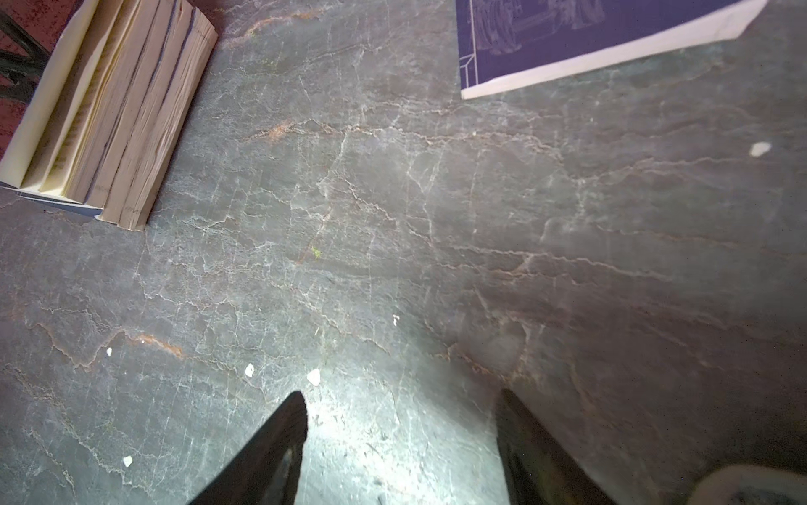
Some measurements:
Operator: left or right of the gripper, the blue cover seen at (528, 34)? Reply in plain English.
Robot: To bring the tool in line with the blue cover seen at (528, 34), nudge it right.
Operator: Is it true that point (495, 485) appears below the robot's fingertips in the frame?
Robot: Yes.
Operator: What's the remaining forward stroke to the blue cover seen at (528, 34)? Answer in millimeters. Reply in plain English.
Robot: Along the tool axis, the blue cover seen at (528, 34) sits beyond the tool tip by 132 mm.
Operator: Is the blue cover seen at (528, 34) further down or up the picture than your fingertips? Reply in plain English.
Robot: In the picture, the blue cover seen at (528, 34) appears further up.
